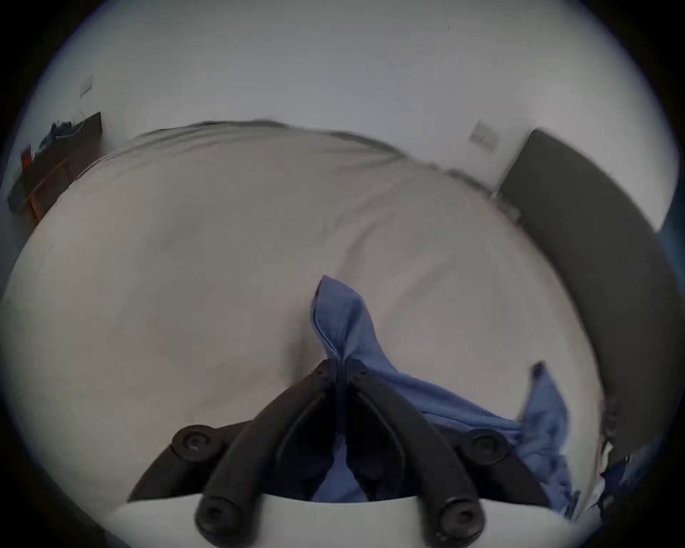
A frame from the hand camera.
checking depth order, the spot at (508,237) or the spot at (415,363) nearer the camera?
The spot at (415,363) is closer.
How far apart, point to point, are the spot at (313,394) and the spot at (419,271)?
roughly 251 mm
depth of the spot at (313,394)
76 mm.
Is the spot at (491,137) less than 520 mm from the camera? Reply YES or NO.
NO
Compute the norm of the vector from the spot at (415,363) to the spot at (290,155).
I get 515 mm.
